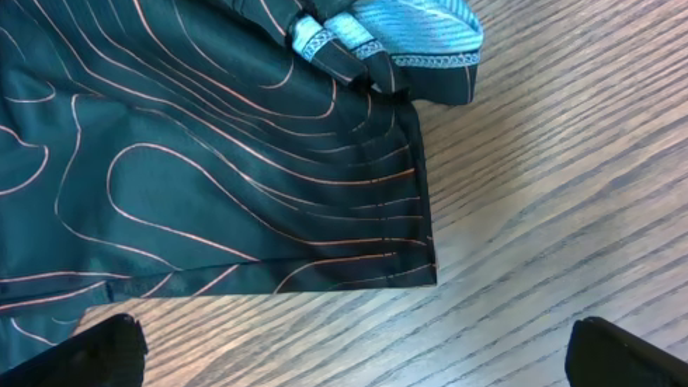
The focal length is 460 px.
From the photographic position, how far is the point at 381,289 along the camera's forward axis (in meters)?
0.204

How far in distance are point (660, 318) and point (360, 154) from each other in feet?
0.469

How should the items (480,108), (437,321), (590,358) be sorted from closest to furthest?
1. (590,358)
2. (480,108)
3. (437,321)

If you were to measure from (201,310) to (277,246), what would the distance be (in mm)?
52

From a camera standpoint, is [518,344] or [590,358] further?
[518,344]

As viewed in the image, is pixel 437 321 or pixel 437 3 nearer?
pixel 437 3

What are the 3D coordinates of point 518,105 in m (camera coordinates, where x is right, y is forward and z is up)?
(0.070, 0.178, 0.035)

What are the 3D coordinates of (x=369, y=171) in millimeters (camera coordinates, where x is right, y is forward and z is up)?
(11, 189, 9)

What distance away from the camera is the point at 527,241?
18.9 centimetres

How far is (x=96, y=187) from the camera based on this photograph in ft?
0.676

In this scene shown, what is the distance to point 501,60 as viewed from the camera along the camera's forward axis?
0.175 metres

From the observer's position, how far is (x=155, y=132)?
0.197 metres

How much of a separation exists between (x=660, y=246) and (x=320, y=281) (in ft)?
0.463

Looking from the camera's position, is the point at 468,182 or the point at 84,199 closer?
the point at 468,182

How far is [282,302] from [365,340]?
4.1cm

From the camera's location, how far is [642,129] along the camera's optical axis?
6.80 inches

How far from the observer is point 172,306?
22.1 centimetres

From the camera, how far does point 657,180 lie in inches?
6.92

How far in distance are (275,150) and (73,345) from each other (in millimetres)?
126

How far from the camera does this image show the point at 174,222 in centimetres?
20.7

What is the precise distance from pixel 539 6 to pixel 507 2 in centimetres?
1.2

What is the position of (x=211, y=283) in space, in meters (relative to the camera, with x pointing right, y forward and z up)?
(-0.061, 0.212, -0.041)

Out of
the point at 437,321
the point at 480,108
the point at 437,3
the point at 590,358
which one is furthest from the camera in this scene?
the point at 437,321
